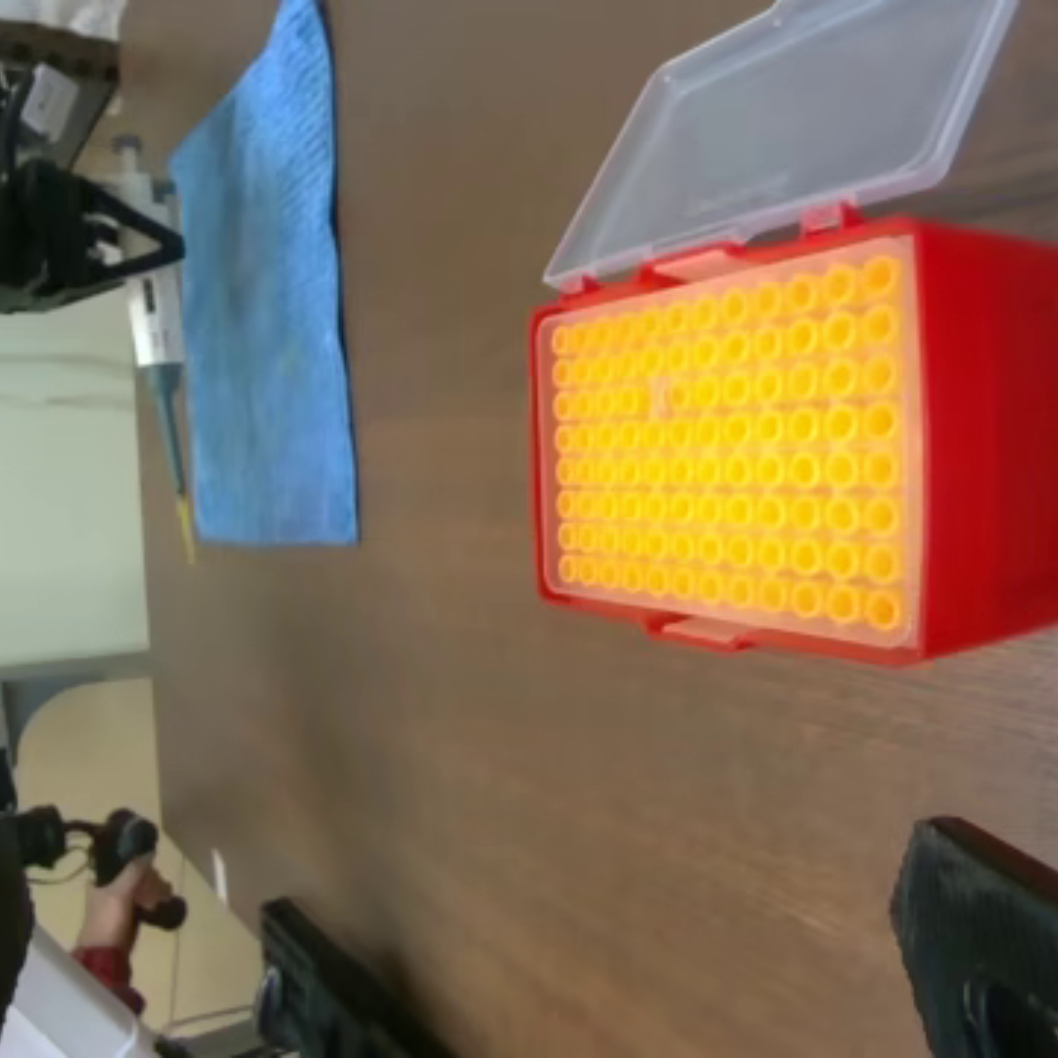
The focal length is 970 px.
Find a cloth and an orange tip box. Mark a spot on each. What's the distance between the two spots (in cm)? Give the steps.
Cloth: pixel (251, 163), depth ~ 62.0 cm
Orange tip box: pixel (800, 392), depth ~ 20.1 cm
Difference in the image plane ~ 29.5 cm
Depth difference = 62.0 - 20.1 = 41.9 cm
Straight-line distance = sqrt(difference in the image plane**2 + depth difference**2) = sqrt(29.5**2 + 41.9**2) = 51.2 cm
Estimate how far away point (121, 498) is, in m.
1.754
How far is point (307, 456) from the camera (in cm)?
57.3
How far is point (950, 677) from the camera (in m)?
0.238
